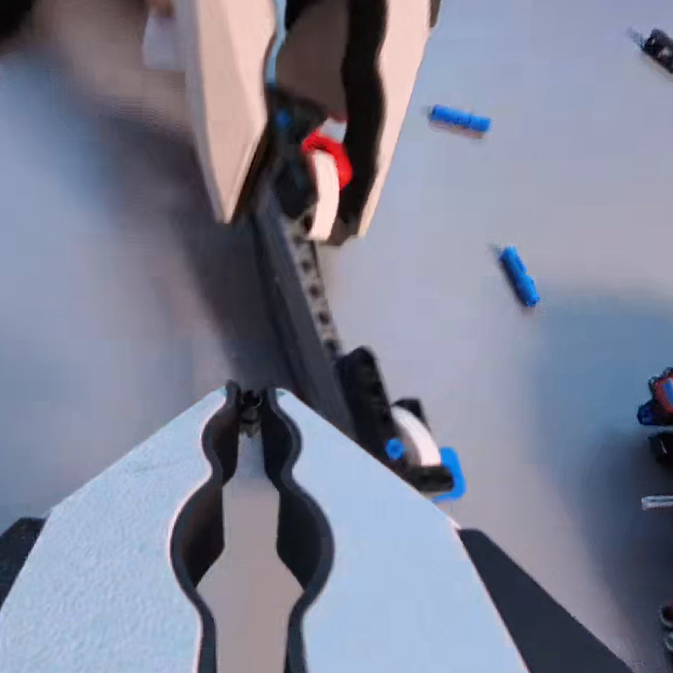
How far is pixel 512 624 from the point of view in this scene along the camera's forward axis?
0.256ft

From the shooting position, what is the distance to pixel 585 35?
371mm

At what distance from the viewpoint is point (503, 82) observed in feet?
1.087

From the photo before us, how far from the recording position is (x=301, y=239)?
195 mm

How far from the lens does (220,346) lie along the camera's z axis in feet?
0.701

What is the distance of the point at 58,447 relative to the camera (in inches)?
7.03

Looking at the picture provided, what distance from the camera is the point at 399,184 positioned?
0.910ft

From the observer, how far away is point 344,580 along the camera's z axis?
0.271 feet
